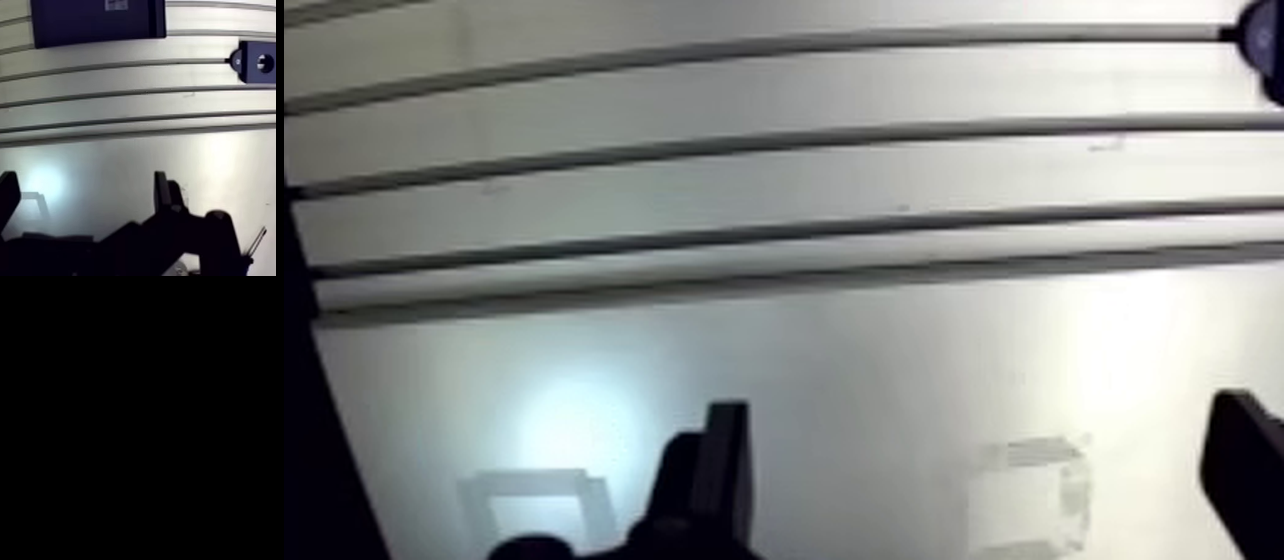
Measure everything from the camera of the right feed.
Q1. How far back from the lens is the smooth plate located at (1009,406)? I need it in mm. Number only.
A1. 537

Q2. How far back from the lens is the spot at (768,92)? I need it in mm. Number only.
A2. 473

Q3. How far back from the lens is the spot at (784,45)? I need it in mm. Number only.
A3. 469

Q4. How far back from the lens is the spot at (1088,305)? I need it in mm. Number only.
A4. 511

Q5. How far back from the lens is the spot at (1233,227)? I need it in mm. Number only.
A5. 504

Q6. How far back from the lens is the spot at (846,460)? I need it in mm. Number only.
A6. 551

